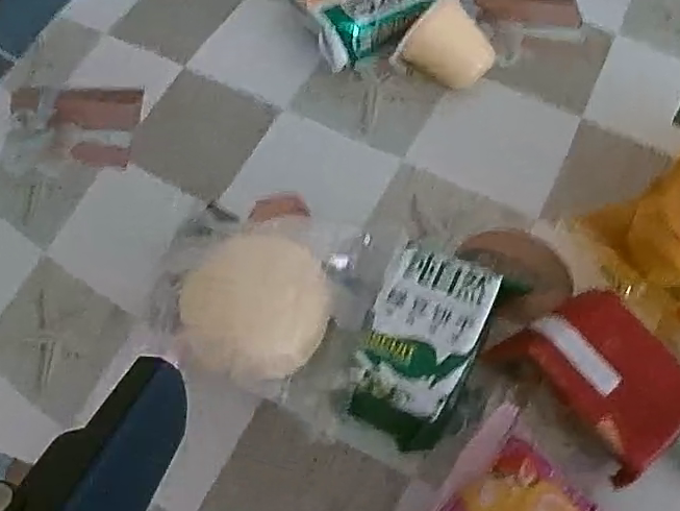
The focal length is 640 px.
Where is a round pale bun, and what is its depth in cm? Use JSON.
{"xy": [255, 308], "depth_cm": 21.2}
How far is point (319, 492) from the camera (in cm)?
21.8
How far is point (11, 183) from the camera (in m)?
0.282
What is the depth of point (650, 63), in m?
0.323
